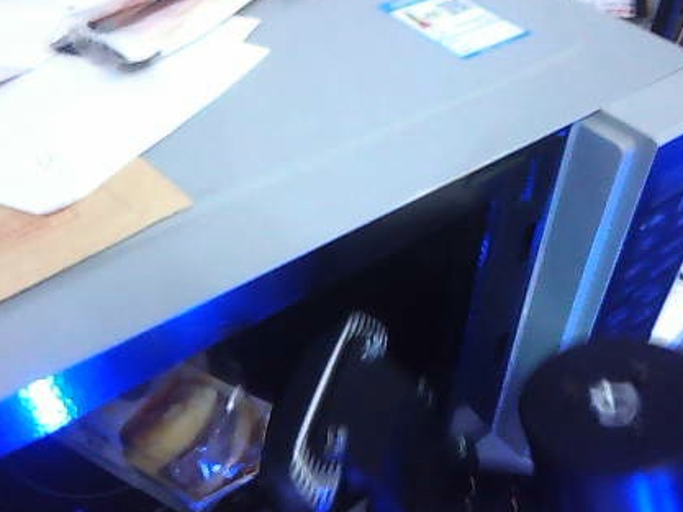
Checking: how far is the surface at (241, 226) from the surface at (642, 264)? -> 20.9 cm.
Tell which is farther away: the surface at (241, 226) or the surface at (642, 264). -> The surface at (642, 264).
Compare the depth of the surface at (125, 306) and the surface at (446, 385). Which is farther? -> The surface at (446, 385).
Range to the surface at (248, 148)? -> 27.2 cm.
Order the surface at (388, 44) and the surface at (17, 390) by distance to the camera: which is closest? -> The surface at (17, 390).
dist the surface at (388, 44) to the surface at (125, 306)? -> 18.1 cm.
